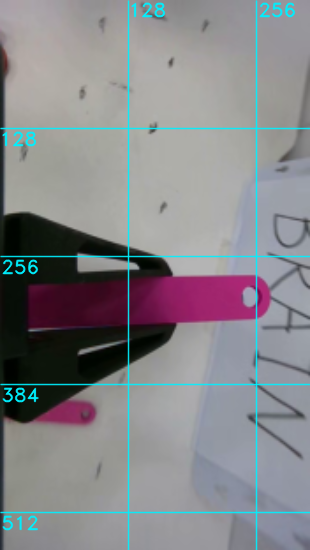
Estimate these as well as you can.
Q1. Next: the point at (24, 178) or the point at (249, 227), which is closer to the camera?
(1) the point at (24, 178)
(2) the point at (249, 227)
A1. 1

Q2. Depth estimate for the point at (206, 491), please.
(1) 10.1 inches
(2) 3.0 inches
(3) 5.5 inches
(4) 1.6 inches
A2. 1

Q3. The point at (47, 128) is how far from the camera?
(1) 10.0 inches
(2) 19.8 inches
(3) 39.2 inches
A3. 1

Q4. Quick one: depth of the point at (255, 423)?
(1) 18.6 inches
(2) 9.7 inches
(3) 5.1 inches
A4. 2

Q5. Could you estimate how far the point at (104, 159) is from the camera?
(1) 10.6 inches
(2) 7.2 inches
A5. 1

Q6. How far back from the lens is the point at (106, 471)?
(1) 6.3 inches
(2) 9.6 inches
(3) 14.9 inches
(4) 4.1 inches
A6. 2

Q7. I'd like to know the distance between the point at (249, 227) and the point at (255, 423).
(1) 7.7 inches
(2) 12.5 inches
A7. 1

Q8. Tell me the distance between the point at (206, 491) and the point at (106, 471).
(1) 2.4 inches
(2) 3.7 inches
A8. 2

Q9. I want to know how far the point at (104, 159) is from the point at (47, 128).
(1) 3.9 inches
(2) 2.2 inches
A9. 2

